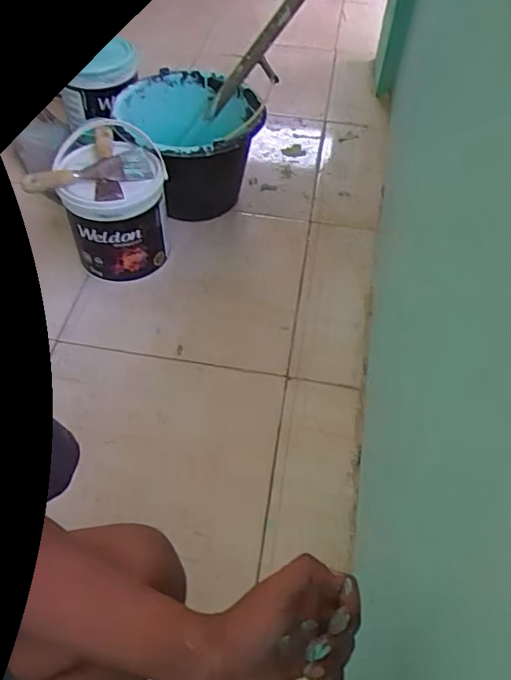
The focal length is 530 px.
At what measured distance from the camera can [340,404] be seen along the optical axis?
2.837 ft

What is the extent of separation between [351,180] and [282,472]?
0.711 metres

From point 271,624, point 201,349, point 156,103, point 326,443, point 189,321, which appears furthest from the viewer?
point 156,103

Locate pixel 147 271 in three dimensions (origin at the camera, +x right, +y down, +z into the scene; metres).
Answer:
(-0.205, -0.130, 1.010)

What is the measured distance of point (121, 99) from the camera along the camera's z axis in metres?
1.088

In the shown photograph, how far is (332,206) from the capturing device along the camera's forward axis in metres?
1.187

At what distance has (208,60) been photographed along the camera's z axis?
117.7cm

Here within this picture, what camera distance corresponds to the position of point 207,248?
1116mm

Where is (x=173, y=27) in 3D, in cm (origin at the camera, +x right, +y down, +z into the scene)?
(-17.4, -66.4, 113.0)

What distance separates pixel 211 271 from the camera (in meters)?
1.060

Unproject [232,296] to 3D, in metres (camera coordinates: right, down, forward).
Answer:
(-0.045, -0.084, 1.030)

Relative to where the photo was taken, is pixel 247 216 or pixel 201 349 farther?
pixel 247 216

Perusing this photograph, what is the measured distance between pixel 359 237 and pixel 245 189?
278 mm

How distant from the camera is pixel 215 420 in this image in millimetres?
854

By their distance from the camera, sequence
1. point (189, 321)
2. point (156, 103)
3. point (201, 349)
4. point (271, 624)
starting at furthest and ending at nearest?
point (156, 103)
point (189, 321)
point (201, 349)
point (271, 624)

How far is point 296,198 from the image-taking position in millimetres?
1196

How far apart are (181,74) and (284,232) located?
1.261 feet

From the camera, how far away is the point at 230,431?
842 millimetres

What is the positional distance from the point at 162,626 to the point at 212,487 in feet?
1.269

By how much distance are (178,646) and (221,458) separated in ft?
1.411

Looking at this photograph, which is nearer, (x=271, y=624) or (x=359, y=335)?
(x=271, y=624)

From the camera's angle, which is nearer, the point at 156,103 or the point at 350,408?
the point at 350,408

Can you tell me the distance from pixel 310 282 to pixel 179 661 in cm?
76.8
